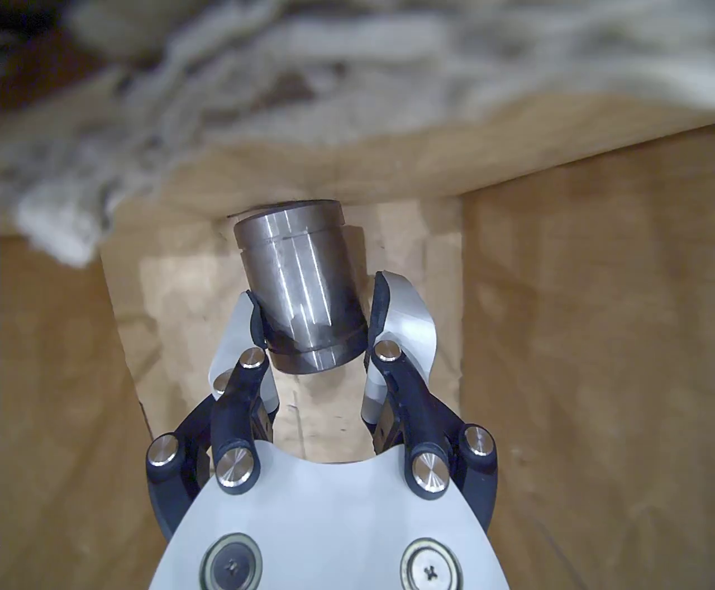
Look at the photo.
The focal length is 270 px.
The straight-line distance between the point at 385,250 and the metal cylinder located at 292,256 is 74 mm.
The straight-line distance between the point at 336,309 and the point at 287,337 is 23 mm.
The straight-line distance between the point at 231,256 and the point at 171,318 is 56 mm.
